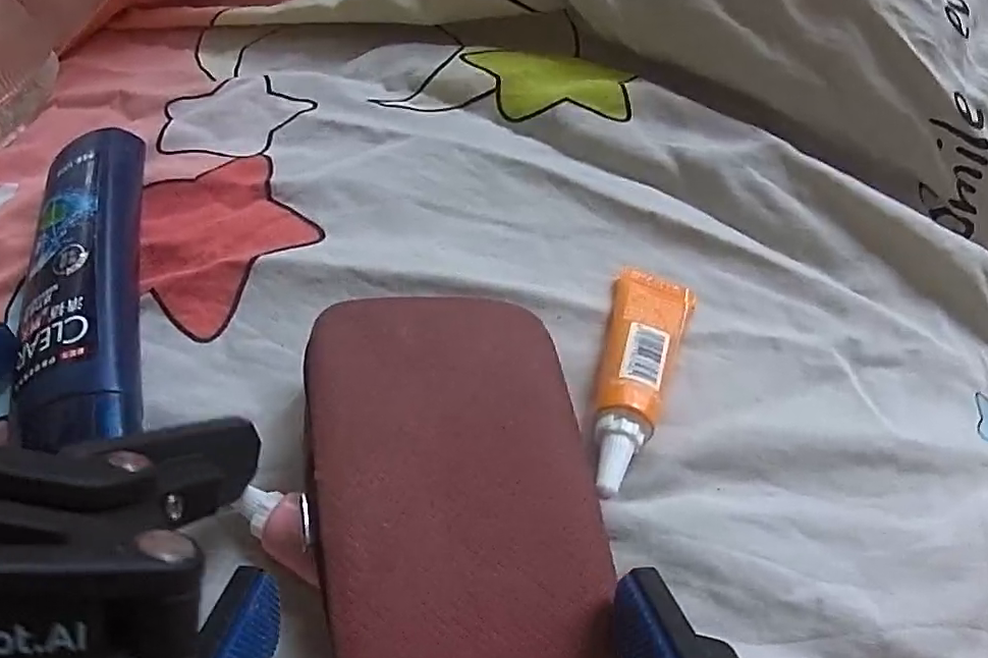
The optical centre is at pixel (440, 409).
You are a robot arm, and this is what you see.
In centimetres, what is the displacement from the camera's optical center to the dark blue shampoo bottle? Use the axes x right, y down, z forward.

(-8.6, -1.0, 12.8)

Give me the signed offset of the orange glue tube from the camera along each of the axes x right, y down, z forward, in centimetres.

(5.5, -2.8, 16.0)

